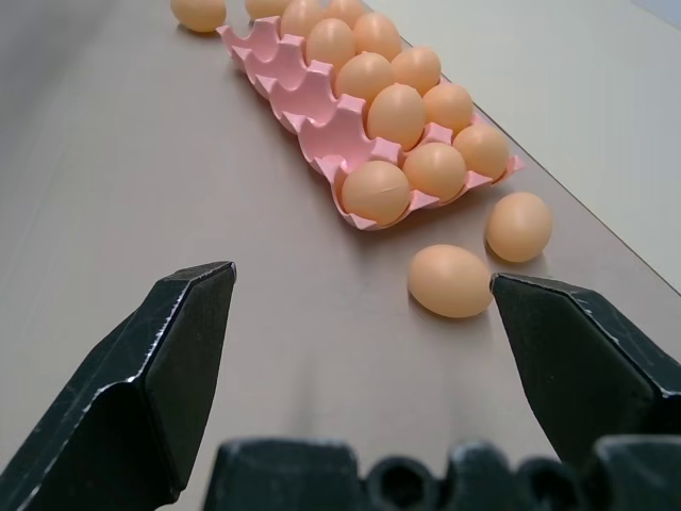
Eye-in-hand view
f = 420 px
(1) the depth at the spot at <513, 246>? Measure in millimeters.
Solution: About 253 mm
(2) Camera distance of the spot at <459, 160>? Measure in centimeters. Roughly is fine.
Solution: About 26 cm
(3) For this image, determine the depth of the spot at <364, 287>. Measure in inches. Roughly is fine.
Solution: About 9 in
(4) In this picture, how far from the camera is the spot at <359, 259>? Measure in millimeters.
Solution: About 254 mm
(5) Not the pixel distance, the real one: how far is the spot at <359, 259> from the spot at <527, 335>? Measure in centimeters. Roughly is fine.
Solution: About 17 cm
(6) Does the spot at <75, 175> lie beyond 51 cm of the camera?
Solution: Nope
